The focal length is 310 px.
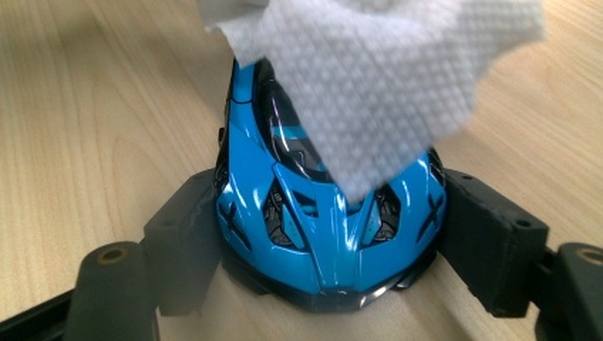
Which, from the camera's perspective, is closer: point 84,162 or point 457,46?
point 457,46

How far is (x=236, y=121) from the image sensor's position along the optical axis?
0.08 m

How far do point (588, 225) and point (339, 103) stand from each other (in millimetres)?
99

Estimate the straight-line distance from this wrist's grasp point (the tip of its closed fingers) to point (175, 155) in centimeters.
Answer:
6.2

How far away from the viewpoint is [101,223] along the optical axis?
4.30 inches

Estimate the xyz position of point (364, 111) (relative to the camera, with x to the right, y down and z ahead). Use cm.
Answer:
(1.9, -1.7, 8.8)

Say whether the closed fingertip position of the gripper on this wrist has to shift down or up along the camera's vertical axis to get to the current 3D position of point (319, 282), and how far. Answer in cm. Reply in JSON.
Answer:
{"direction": "down", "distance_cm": 2.2}

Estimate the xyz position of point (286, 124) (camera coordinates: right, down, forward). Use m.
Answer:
(-0.003, -0.012, 0.080)

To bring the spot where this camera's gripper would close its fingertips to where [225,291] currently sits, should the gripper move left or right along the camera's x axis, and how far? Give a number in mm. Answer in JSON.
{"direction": "left", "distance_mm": 33}

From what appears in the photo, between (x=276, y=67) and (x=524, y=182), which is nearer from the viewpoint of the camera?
(x=276, y=67)

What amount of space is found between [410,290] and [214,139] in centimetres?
9.2

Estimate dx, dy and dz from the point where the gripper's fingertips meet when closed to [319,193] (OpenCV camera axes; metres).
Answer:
(-0.004, -0.002, -0.024)

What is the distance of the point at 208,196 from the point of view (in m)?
0.08

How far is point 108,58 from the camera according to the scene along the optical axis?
0.15 m

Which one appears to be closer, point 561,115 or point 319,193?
point 319,193

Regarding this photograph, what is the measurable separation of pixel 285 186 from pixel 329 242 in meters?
0.02

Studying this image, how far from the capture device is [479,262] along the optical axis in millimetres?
72

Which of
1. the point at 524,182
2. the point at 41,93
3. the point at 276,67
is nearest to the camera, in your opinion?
the point at 276,67

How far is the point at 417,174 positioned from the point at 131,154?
0.355 ft

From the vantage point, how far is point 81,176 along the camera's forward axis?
0.12 metres

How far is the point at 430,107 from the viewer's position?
0.09m

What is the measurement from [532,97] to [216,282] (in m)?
0.15

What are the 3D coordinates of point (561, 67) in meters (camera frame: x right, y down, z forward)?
(0.125, -0.050, 0.146)

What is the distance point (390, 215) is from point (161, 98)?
11.2cm

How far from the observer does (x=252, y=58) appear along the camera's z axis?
3.35 inches

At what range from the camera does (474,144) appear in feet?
0.41

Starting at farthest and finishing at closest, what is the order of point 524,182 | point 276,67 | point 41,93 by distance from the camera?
point 41,93
point 524,182
point 276,67
